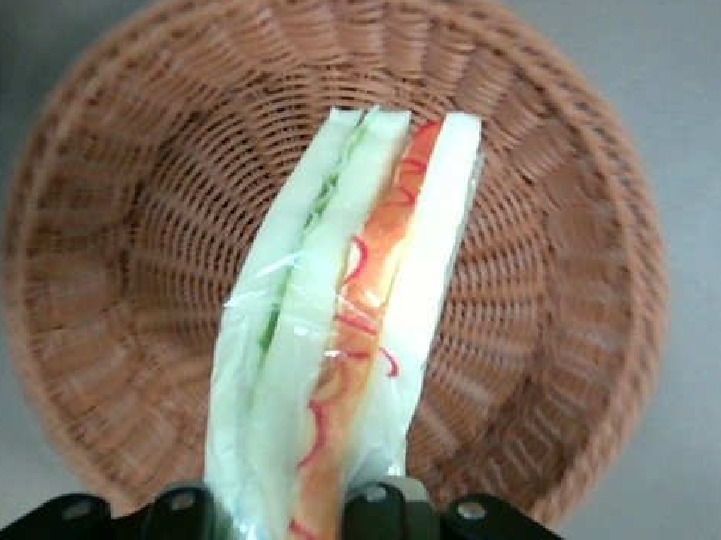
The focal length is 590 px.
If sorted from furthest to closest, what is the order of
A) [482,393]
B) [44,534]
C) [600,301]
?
[482,393], [600,301], [44,534]

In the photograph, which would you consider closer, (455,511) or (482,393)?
(455,511)

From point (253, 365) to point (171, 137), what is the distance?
0.188m

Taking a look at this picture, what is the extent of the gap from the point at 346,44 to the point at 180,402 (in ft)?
0.663

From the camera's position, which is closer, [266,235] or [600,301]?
[266,235]

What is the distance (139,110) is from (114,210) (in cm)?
5.5

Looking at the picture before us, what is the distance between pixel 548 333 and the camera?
29.4cm

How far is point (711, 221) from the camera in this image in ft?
0.958

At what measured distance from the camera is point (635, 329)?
24.9 centimetres

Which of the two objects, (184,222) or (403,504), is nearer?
(403,504)

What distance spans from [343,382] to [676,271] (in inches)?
9.43

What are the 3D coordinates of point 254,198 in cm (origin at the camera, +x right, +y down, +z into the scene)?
(-5.2, -3.5, 29.2)

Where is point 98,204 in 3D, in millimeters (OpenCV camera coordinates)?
(-124, -31, 283)

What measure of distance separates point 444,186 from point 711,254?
207mm

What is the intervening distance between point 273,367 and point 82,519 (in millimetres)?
45

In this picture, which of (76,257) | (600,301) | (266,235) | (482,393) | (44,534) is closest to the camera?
(44,534)

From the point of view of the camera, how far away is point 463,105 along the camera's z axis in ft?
0.877

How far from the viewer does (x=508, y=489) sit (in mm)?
290

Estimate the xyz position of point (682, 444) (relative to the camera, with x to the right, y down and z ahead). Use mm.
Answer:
(181, 98, 326)

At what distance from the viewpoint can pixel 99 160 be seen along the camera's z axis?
270mm

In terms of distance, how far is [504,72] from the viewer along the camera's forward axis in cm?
23.6

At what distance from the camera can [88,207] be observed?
28.0cm

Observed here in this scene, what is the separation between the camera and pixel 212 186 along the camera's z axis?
0.292 m
